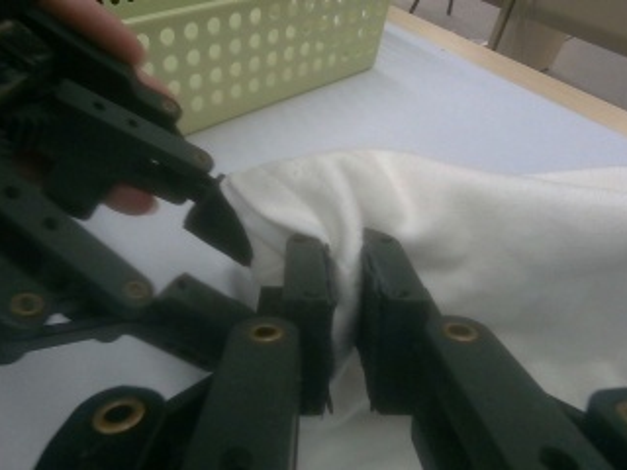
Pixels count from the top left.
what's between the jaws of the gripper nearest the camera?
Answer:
white cloth
Which is the more faraway one, point (443, 273) or point (261, 55)? Answer in a sentence.
Answer:
My answer is point (261, 55).
In three-dimensional space, how far apart are the cloth at pixel (522, 245) and point (232, 292)? No need to be exact. Tell me briefly.
Answer:
Around 131mm.
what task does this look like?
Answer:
Two grippers are handling a white cloth on a table, possibly to fold it.
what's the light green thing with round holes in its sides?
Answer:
a plastic basket
